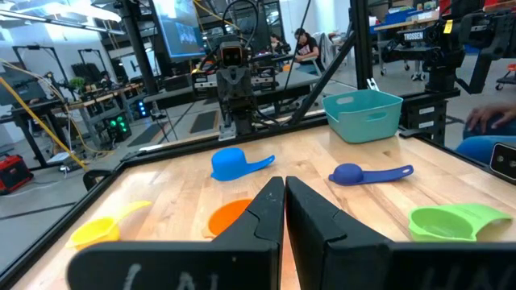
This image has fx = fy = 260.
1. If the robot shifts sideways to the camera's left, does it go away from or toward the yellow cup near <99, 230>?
Toward.
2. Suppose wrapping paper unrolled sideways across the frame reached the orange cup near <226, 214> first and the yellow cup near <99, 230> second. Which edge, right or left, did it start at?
Right.
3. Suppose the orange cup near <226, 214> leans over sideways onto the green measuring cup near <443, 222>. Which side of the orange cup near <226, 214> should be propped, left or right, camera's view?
Right.
